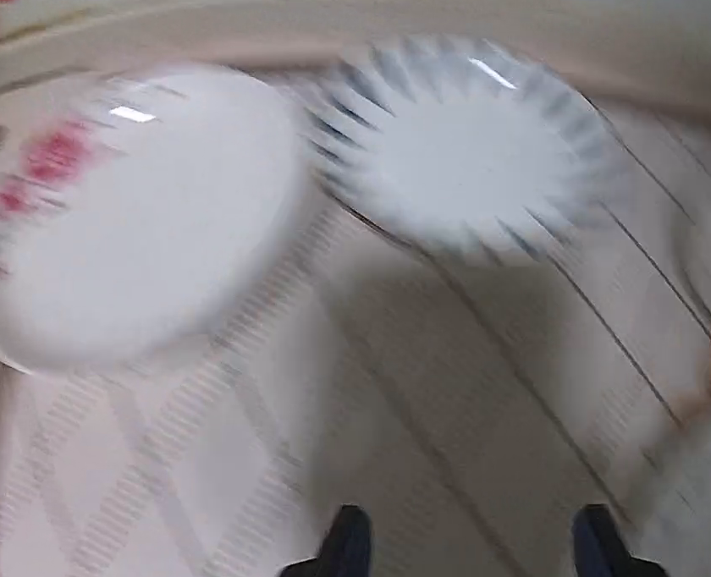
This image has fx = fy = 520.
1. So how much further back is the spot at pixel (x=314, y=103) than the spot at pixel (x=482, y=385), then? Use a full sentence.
The distance from the camera to the spot at pixel (x=314, y=103) exceeds that to the spot at pixel (x=482, y=385) by 0.106 m.
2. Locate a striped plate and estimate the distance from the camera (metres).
(x=466, y=154), 0.344 m
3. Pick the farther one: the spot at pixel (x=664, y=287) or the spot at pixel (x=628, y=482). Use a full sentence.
Of the spot at pixel (x=664, y=287) and the spot at pixel (x=628, y=482), the more distant from the viewpoint is the spot at pixel (x=664, y=287).
